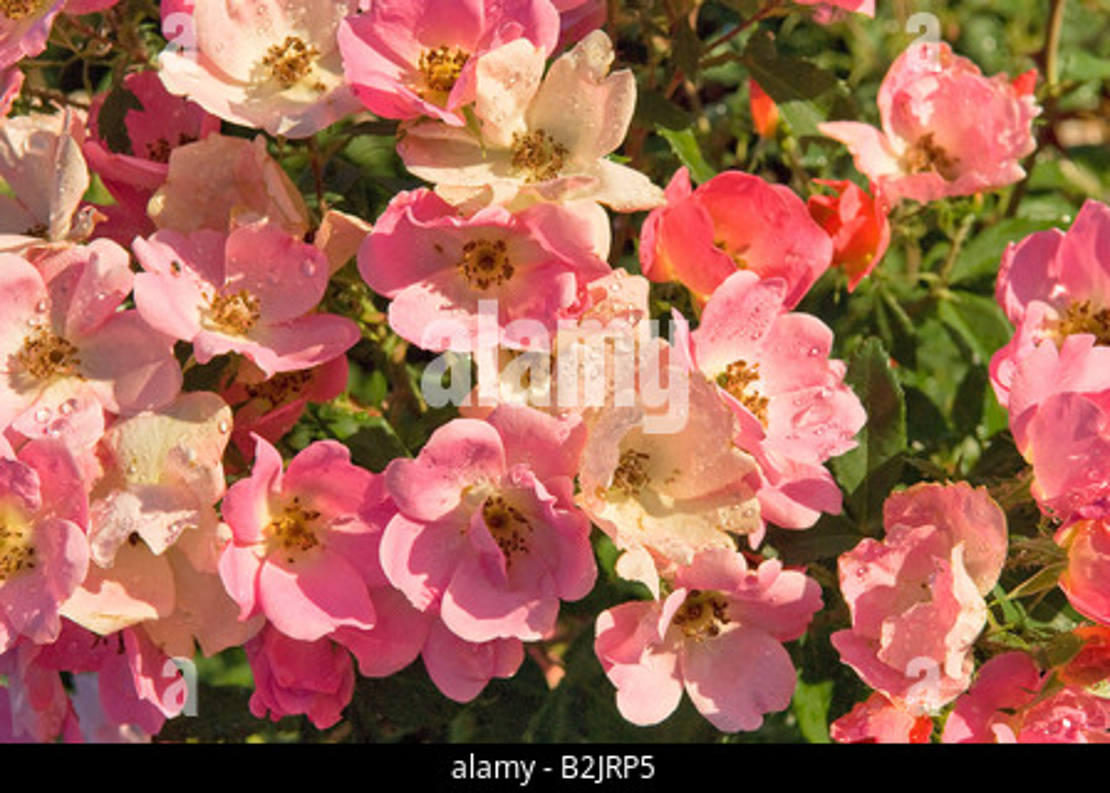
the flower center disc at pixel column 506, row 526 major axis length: 0.017 m
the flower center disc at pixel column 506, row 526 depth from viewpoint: 0.591 m
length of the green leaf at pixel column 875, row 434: 0.058 m
